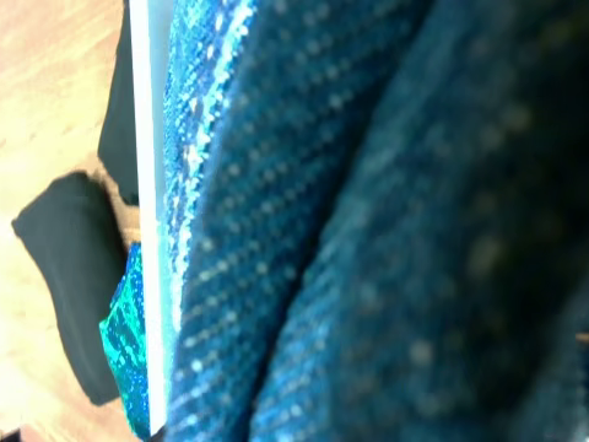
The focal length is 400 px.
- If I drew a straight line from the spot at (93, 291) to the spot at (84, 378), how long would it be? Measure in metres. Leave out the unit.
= 0.103
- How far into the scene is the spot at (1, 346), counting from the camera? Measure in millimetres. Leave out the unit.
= 738
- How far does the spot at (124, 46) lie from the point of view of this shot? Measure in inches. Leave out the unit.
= 13.2
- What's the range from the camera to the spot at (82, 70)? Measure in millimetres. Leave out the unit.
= 457
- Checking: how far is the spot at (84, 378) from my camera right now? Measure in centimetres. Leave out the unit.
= 42.9
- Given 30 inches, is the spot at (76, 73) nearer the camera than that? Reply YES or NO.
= YES.
